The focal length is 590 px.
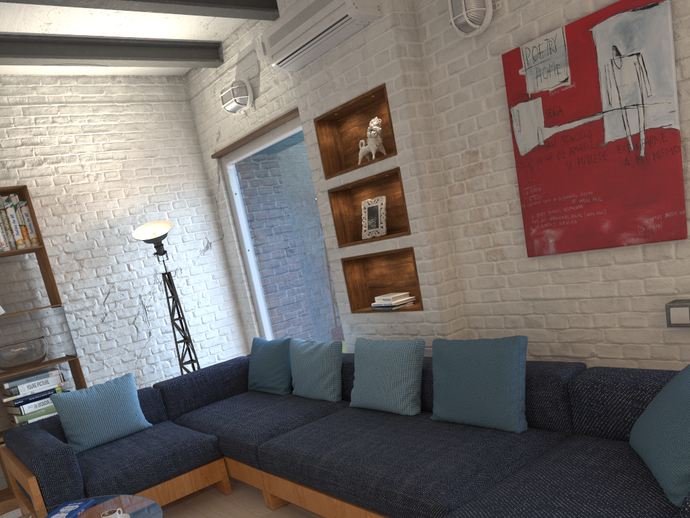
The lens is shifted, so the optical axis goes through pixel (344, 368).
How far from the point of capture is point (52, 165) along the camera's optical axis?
457 centimetres

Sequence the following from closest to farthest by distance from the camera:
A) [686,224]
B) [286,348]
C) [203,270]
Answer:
[686,224], [286,348], [203,270]

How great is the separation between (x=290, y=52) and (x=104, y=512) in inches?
107

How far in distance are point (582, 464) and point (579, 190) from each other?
1268 mm

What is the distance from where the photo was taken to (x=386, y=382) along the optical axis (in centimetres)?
315

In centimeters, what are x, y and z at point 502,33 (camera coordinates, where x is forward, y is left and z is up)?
(275, -74, 157)

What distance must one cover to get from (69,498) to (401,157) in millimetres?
2537

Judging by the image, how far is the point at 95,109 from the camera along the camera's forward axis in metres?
4.74

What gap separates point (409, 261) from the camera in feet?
12.0

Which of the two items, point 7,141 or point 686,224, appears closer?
point 686,224

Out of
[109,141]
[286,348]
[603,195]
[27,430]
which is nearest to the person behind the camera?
[603,195]

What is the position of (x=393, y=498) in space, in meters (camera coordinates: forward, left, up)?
(2.33, -0.19, -0.51)

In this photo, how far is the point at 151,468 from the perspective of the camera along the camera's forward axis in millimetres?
3337

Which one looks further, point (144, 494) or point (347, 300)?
point (347, 300)

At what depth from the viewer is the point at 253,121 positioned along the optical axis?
4.53 m

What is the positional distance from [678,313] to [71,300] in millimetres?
4242

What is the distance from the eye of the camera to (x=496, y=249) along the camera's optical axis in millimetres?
3118

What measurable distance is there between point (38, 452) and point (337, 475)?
5.22 ft

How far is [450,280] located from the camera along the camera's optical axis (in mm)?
3348

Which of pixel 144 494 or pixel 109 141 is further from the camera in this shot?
pixel 109 141

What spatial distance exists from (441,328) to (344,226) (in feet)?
3.40

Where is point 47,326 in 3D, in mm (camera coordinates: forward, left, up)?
(4605, 2332, 328)

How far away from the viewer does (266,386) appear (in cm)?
421
